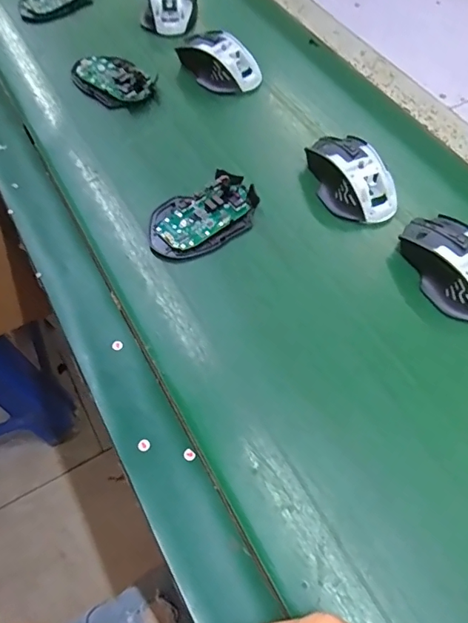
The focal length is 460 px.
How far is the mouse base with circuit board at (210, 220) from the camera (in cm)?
45.0
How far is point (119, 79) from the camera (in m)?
0.55
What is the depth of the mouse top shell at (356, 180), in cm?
47.5
